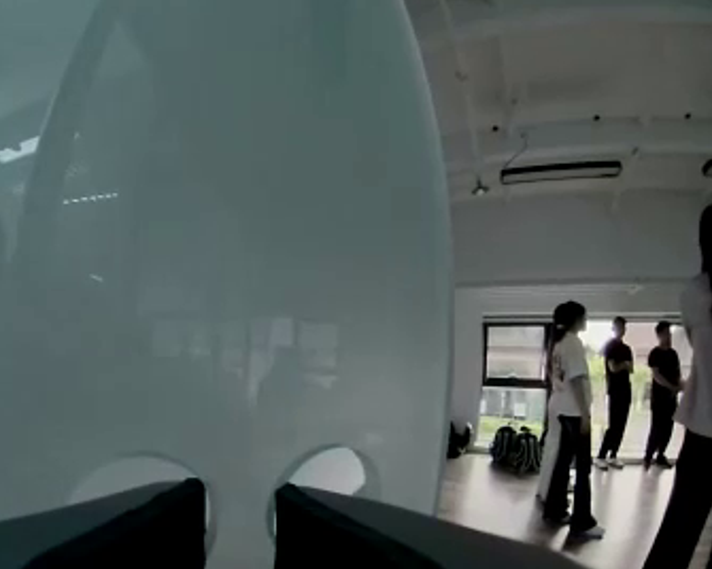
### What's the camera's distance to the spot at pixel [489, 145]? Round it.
Roughly 3.4 metres

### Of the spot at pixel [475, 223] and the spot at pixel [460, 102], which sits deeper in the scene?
The spot at pixel [475, 223]

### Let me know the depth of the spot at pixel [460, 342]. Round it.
Roughly 4.4 metres

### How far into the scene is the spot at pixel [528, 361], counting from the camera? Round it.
Roughly 4.4 metres

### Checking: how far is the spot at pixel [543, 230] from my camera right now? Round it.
Roughly 3.9 metres

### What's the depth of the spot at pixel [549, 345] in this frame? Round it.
Roughly 4.3 metres

